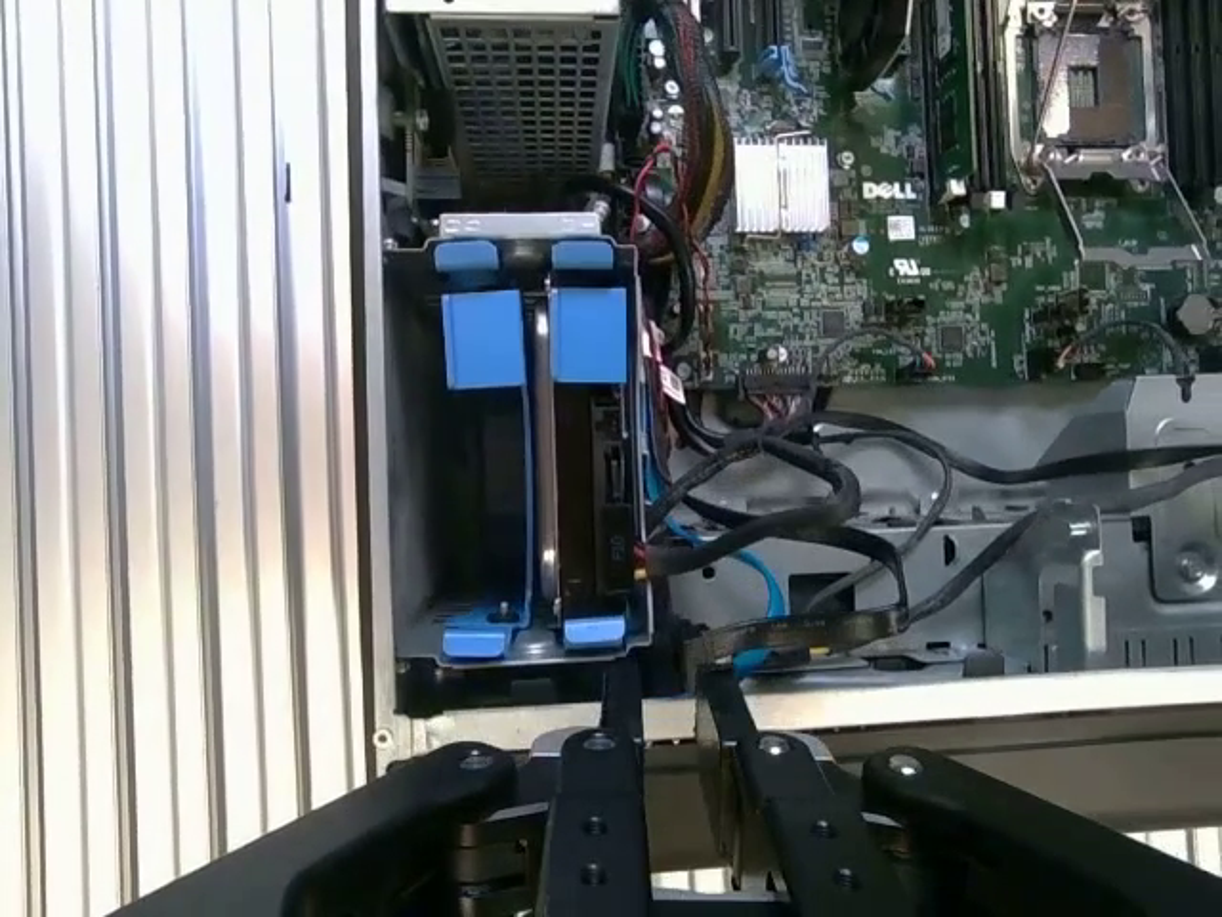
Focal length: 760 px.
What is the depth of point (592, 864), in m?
0.08
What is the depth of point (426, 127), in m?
0.22
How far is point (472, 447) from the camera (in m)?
0.34
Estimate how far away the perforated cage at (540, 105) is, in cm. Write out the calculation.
Actual size ≈ 5.0 cm
Edge pixels: (453, 105), (608, 105)
Apparent size = 608 - 453 = 155 px
Distance from the camera = focal length · actual size / apparent size = 760 · 5.0 / 155 = 24.5 cm
